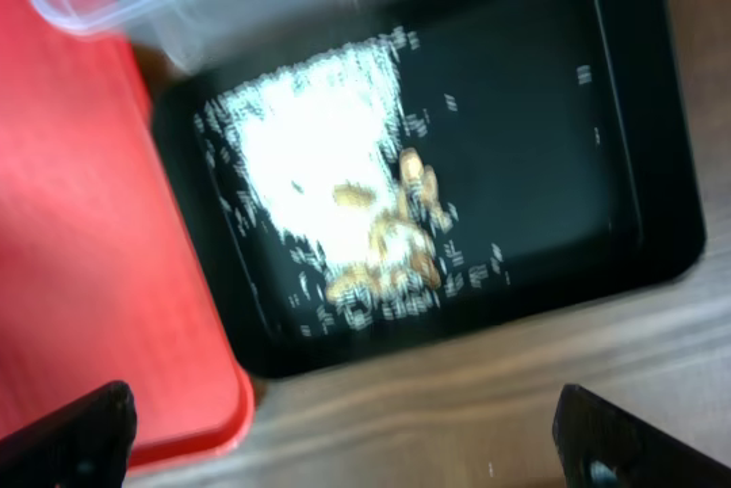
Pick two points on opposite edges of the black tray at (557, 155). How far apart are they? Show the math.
True size ≈ 26.9 cm
Edge pixels: (190, 231), (681, 104)
Apparent size = √((681 - 190)² + (231 - 104)²) = 507 px
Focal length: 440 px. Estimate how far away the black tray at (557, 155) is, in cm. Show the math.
Distance = focal length × true size / apparent size = 440 × 26.9 / 507 = 23.3 cm
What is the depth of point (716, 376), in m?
0.277
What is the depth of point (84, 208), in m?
0.297
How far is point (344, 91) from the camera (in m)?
0.263
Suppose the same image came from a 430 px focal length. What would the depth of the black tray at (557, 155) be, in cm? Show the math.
Distance = focal length × true size / apparent size = 430 × 26.9 / 507 = 22.8 cm
